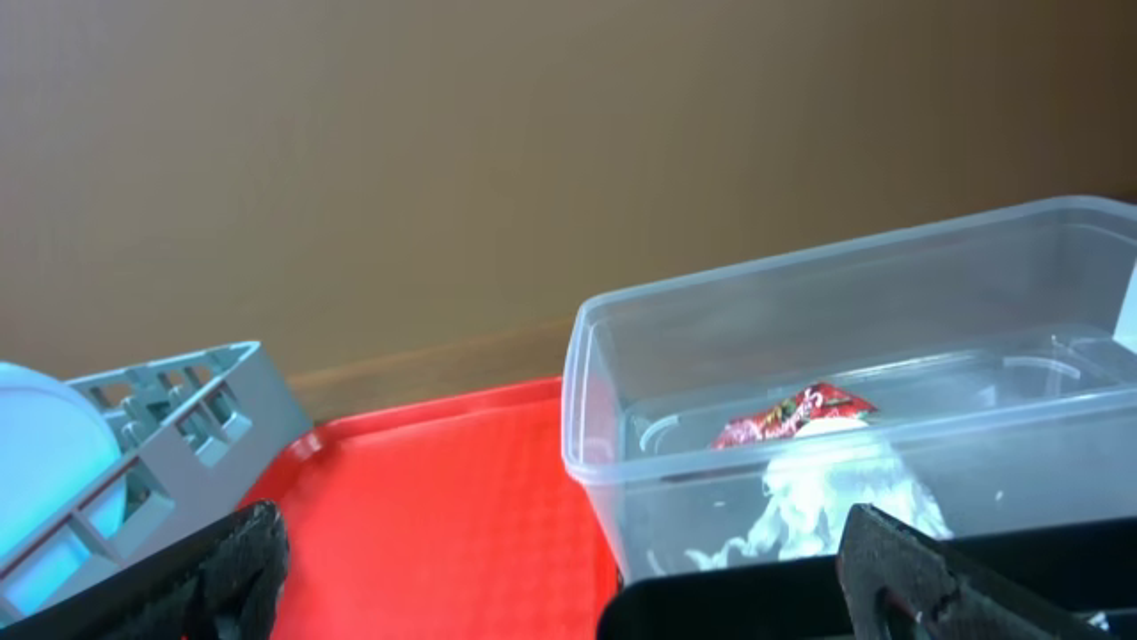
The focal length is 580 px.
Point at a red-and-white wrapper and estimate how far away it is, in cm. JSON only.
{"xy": [798, 418], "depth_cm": 36.5}
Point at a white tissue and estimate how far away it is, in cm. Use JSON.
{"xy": [835, 489], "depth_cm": 23.2}
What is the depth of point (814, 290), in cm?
37.5
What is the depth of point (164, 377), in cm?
54.3
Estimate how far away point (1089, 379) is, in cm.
33.6
